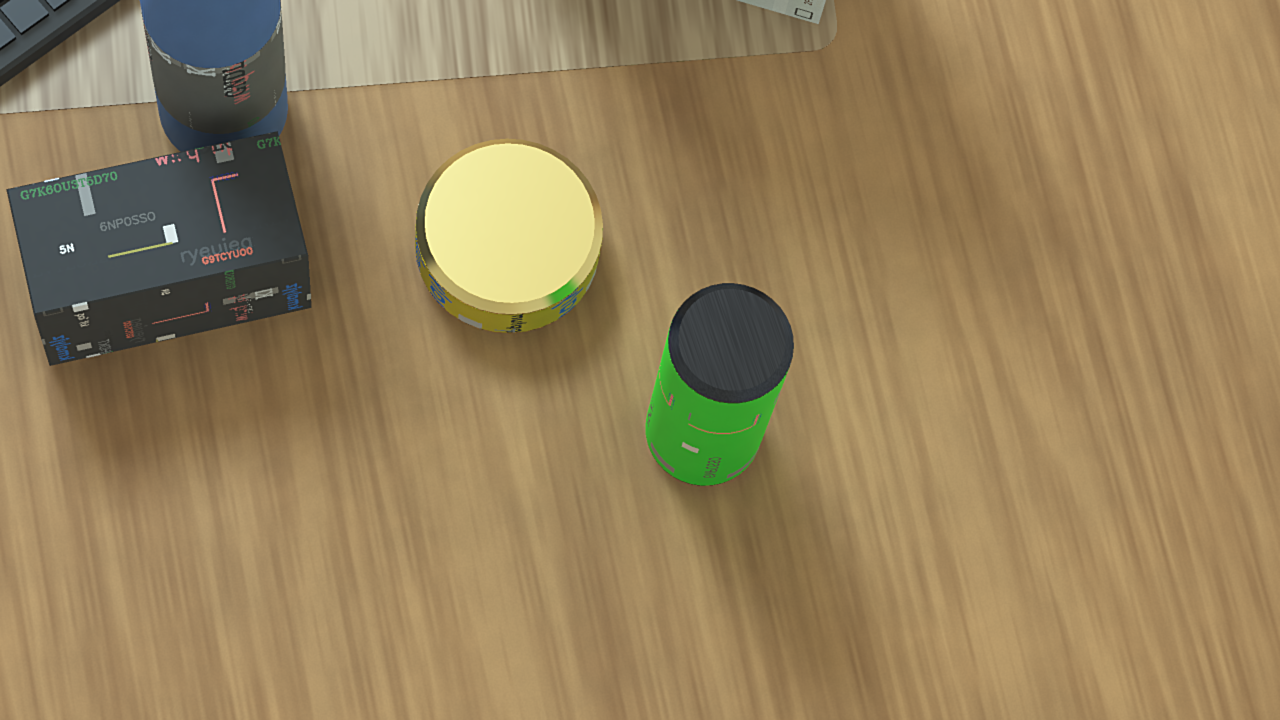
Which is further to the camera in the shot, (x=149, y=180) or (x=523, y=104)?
(x=523, y=104)

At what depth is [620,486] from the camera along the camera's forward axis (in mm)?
1489

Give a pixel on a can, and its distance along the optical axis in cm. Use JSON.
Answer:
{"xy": [718, 383], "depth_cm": 136.7}

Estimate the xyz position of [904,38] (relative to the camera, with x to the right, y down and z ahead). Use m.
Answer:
(0.126, -0.154, 1.569)

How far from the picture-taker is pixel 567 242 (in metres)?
1.49

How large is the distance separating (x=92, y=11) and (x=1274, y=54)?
56.3 centimetres

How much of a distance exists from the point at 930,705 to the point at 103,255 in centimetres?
41.6

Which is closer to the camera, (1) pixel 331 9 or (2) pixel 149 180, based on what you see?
(2) pixel 149 180

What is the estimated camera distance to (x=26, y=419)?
1.48 meters

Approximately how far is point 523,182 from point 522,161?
0.034ft

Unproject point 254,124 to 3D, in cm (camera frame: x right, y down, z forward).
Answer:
(-17.5, -10.7, 148.7)

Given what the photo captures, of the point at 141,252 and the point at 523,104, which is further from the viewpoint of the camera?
the point at 523,104

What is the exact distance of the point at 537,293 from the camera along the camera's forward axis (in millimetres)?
1478

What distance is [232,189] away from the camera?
144.4cm

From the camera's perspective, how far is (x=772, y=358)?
1.37 metres

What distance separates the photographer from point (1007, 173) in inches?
61.07

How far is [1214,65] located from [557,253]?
1.113 ft

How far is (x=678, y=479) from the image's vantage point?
58.57 inches
